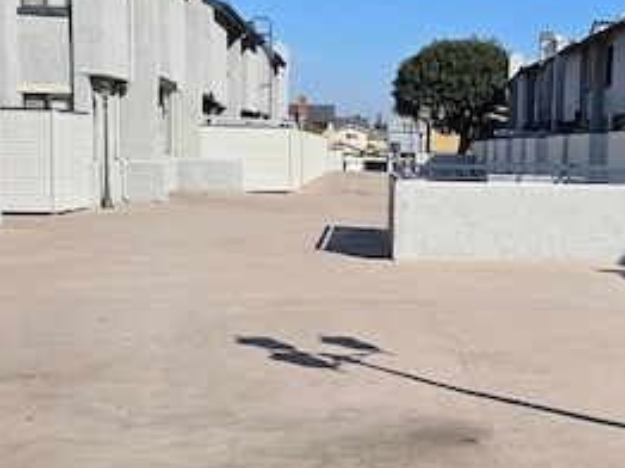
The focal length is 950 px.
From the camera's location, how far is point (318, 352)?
872cm

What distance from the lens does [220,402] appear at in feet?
23.2

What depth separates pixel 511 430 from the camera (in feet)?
20.5

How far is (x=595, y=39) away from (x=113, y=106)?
20702 millimetres

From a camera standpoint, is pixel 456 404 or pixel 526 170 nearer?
pixel 456 404

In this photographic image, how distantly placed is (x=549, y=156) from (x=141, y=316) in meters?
27.5

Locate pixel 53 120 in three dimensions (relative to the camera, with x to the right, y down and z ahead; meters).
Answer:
(-6.34, -2.82, 24.63)

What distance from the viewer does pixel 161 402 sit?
7131mm

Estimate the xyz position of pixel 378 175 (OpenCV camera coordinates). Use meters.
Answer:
(4.58, -4.00, 64.90)

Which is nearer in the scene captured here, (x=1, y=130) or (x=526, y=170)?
(x=526, y=170)

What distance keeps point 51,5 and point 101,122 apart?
11.7ft

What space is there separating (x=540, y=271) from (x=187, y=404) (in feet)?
28.2

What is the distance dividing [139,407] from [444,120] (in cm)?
7147

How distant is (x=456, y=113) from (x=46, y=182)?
53955mm

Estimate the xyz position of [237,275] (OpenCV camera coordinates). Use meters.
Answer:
(-1.03, 0.59, 13.64)

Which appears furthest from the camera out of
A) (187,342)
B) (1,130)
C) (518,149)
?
(518,149)

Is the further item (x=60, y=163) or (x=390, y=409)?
(x=60, y=163)

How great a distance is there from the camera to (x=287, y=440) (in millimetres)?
6151

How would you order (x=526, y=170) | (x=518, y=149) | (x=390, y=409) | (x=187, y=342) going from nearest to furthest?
(x=390, y=409), (x=187, y=342), (x=526, y=170), (x=518, y=149)

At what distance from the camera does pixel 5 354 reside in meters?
8.79

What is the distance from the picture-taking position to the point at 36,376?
26.2 ft

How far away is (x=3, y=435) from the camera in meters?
6.42

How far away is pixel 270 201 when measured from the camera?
31524 millimetres
